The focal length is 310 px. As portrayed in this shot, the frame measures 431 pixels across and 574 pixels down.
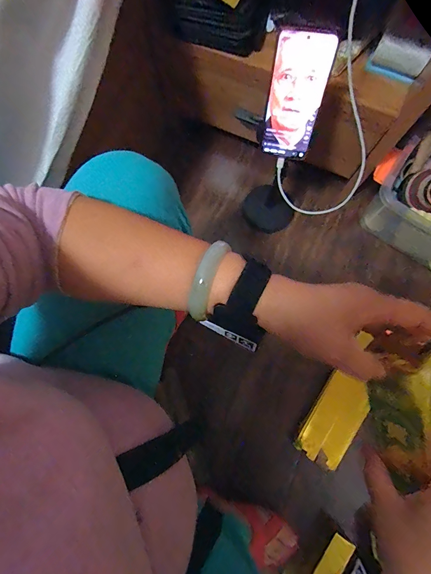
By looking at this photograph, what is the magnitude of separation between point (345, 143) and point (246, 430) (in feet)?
2.04

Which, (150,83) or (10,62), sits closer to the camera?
(10,62)

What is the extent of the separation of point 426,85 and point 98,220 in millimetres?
550

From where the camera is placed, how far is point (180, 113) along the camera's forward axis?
63.4 cm

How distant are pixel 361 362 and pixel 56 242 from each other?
0.24 metres

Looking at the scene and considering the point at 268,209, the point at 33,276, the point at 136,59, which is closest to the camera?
the point at 33,276

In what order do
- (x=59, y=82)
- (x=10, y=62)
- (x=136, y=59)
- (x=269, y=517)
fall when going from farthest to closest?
(x=269, y=517) > (x=136, y=59) > (x=59, y=82) > (x=10, y=62)

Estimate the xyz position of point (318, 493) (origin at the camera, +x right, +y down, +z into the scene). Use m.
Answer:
(0.198, 0.398, 0.592)

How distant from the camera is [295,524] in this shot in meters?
0.59

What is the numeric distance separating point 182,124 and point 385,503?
693 mm

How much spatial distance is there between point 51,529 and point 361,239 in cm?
76.8

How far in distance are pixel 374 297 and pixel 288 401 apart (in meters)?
0.49

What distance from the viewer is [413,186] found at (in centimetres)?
56.4

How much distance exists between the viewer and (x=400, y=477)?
0.26m

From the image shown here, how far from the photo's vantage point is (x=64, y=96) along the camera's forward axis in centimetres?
37.3

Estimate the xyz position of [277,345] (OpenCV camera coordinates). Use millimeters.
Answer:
(136, 128, 671)

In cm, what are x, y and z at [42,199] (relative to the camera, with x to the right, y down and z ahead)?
(-13.4, -6.7, 23.8)

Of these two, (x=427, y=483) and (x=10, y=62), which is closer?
(x=427, y=483)

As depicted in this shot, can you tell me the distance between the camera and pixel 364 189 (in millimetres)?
655

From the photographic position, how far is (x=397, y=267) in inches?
29.21

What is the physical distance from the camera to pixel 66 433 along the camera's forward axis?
203mm

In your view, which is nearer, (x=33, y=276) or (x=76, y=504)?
(x=76, y=504)

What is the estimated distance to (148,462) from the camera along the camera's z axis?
11.64 inches
